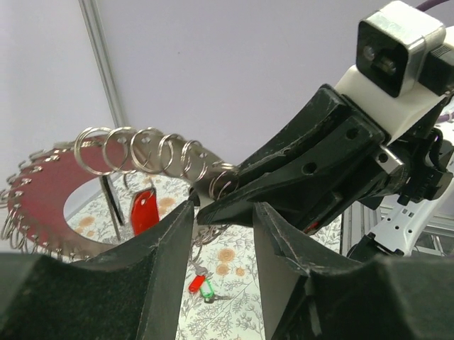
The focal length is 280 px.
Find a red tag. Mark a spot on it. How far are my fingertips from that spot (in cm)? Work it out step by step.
Where the fingertips would meet: at (221, 208), depth ~ 14.9 cm
Red tag: at (144, 210), depth ~ 14.6 cm
Ahead = object depth - fingertip depth = 14.6 - 14.9 = -0.3 cm
Right of the fingertips ~ -4.1 cm
Down from the fingertips ~ 0.1 cm
Total distance = sqrt(ahead**2 + right**2 + down**2) = sqrt((-0.3)**2 + (-4.1)**2 + 0.1**2) = 4.1 cm
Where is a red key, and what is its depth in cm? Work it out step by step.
Location: (196, 283)
Edge pixels: (190, 292), (201, 276)
Span in the image = sqrt((201 - 190)**2 + (292 - 276)**2) = 19 px
Real span ~ 4.0 cm
Depth = focal length * real span / span in the image = 280 * 4.0 / 19 = 58.9 cm
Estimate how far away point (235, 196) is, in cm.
17.8
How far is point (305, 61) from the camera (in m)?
0.635
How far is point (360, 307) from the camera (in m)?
0.040
